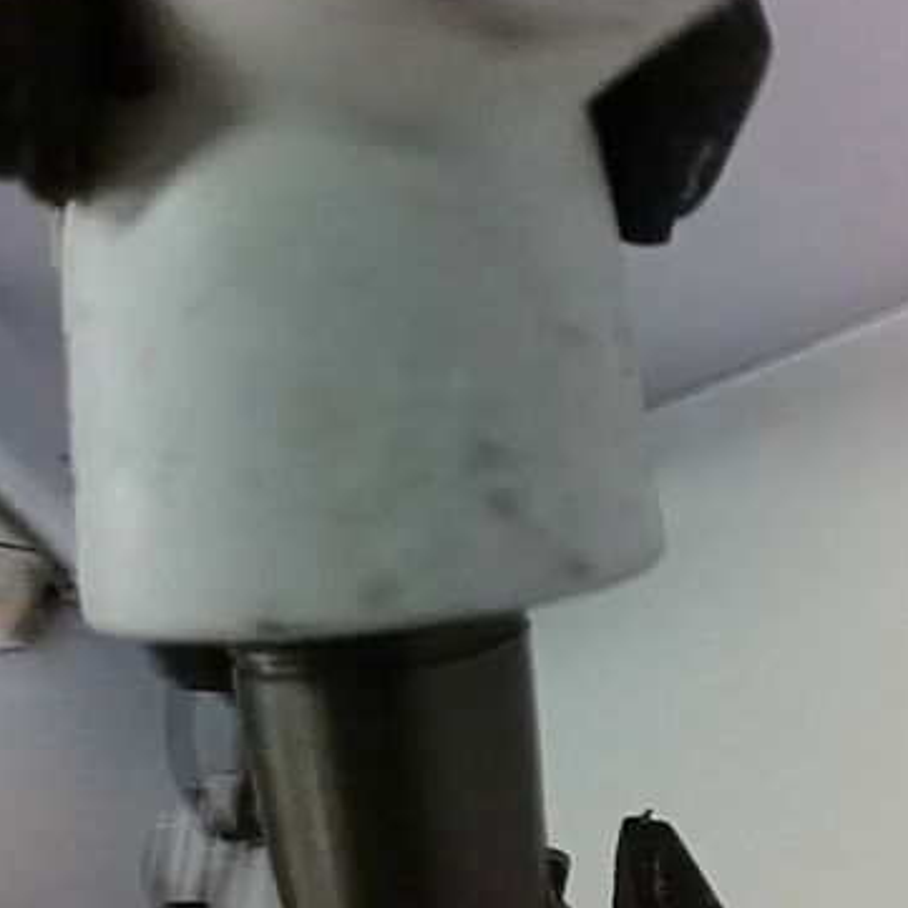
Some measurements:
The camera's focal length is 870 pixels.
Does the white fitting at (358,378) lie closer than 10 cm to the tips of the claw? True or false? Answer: True.
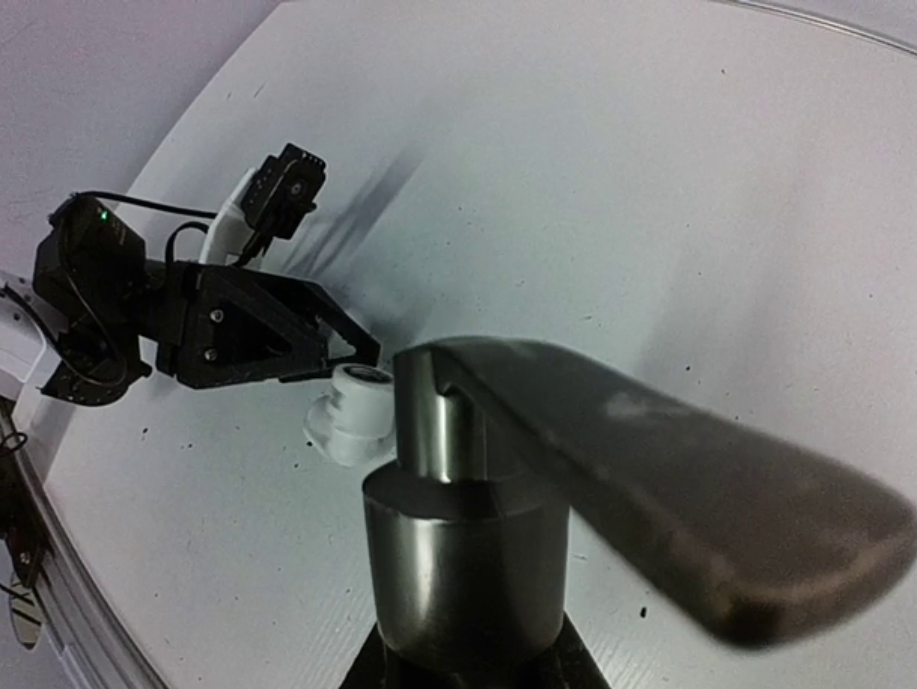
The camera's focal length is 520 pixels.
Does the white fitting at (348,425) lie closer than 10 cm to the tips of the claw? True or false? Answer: False.
